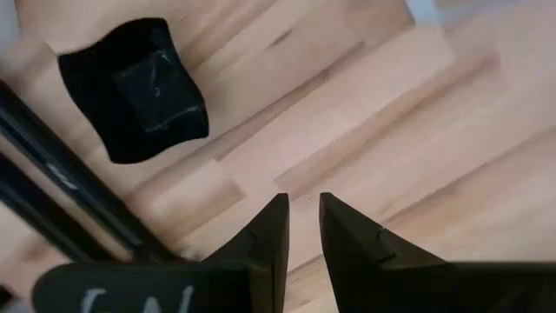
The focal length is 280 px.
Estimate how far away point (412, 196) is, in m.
0.246
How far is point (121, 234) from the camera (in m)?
0.251
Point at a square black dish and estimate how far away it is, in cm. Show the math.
Position in the image: (130, 87)
Opposite edges: (106, 35), (162, 151)
Apparent size = sqrt((162 - 106)**2 + (151 - 35)**2) = 129 px
True size ~ 8.7 cm
Depth = focal length * true size / apparent size = 280 * 8.7 / 129 = 18.9 cm
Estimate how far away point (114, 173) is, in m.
0.250
